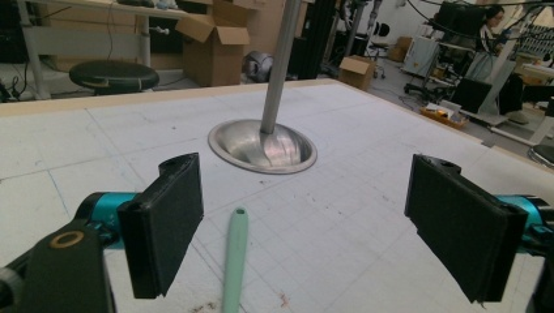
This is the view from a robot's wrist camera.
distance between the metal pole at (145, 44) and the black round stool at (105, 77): 93.3 cm.
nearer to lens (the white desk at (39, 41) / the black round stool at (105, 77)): The black round stool.
